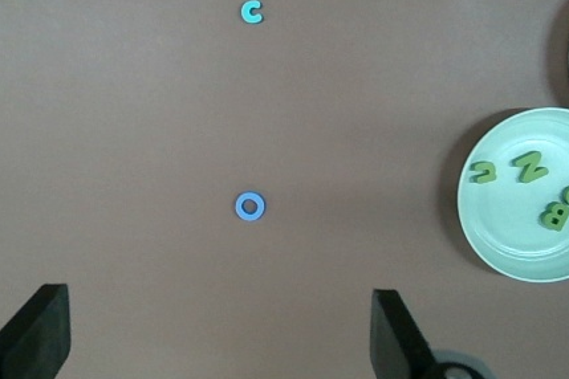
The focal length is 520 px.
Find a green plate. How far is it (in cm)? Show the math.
Location: (545, 183)
Opposite edges: (545, 109), (545, 281)
Size in the image = 281 - 109 = 172 px
Real size ≈ 19.7 cm
Distance = focal length × real size / size in the image = 520 × 19.7 / 172 = 59.6 cm
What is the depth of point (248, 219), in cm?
58.7
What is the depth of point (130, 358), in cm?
60.5
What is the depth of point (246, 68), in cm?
57.8
